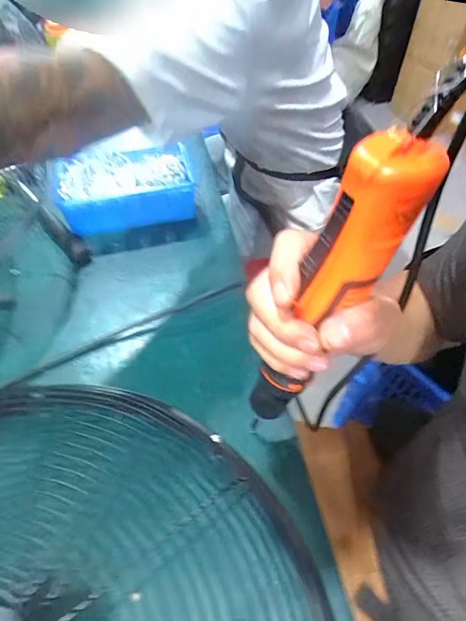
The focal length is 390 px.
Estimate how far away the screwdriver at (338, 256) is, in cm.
25.0
